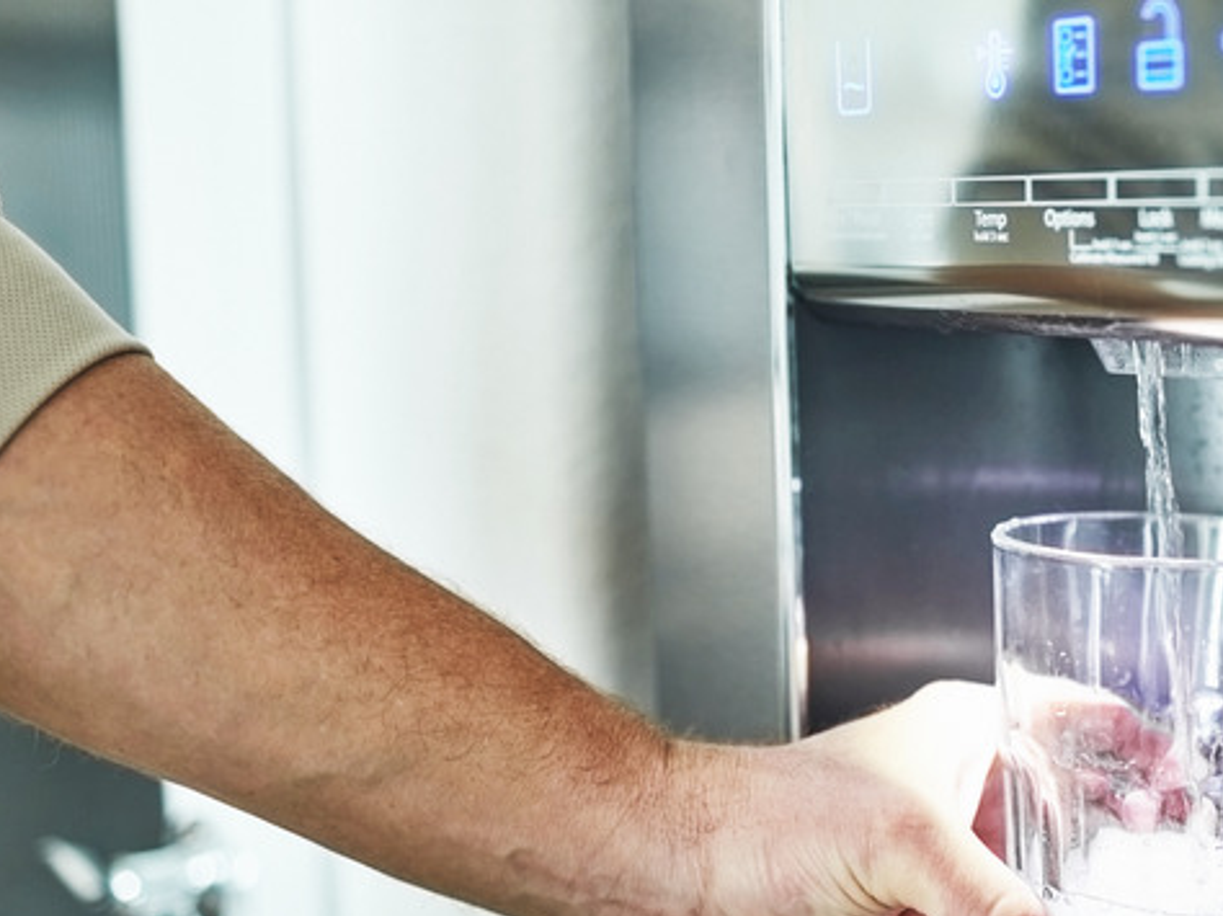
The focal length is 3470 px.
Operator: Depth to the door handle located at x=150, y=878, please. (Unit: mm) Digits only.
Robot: 1551
